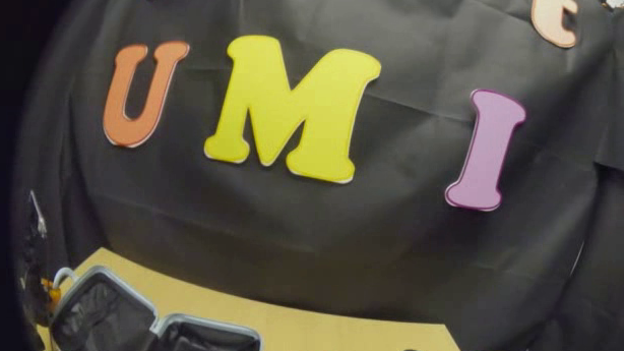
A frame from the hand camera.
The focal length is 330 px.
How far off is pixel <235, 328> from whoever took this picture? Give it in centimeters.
About 57.4 cm

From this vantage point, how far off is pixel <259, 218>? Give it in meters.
About 0.786 m

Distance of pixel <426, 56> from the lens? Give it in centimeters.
About 73.3 cm

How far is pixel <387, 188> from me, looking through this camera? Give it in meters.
About 0.758 m

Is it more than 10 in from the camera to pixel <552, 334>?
Yep

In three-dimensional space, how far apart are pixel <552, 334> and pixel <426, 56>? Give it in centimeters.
About 107.1 cm

